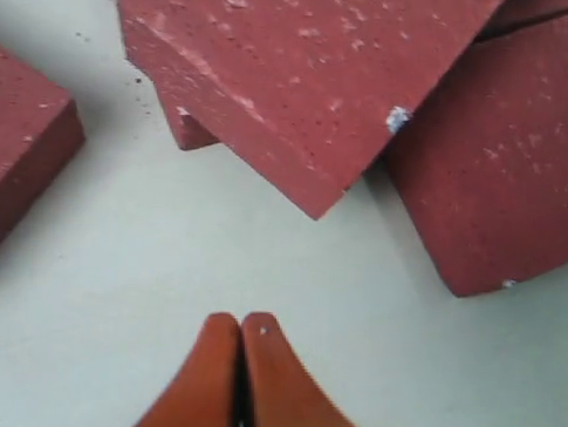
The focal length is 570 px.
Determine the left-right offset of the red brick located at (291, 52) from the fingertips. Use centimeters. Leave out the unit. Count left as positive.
-2.2
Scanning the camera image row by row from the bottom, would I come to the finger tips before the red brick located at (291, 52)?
yes
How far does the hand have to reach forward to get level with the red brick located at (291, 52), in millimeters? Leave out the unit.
139
